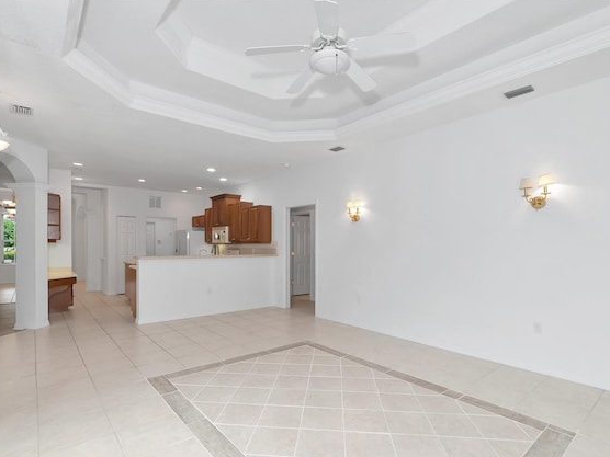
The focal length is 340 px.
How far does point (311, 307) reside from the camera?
707 cm

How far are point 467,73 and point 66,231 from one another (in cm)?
742

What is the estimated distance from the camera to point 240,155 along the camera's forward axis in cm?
569

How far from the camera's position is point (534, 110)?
355cm

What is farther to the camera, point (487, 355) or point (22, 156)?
point (22, 156)

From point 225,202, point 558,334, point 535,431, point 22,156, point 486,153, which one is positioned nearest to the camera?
point 535,431

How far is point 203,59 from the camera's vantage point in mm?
3427

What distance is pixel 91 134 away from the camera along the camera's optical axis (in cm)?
458

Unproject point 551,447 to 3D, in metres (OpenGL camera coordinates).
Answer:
(1.58, -1.41, -2.21)

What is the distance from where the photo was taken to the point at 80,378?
10.8ft

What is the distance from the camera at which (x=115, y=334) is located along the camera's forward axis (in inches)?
192

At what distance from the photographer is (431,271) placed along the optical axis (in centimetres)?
443

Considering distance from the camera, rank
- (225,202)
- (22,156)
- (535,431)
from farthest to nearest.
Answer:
1. (225,202)
2. (22,156)
3. (535,431)

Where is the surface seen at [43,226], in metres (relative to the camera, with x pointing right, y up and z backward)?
(-3.95, 0.03, -5.19)

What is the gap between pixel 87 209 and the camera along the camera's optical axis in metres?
9.34

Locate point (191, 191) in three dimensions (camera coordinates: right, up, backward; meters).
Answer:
(-3.19, 1.05, -9.63)

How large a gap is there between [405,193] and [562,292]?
214cm

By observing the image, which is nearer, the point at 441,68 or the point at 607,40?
the point at 607,40

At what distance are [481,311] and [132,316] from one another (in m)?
5.55

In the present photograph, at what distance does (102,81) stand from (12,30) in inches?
35.0

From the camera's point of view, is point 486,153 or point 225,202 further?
point 225,202

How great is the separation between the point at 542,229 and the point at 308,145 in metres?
3.17

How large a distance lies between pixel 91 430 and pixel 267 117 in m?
3.84
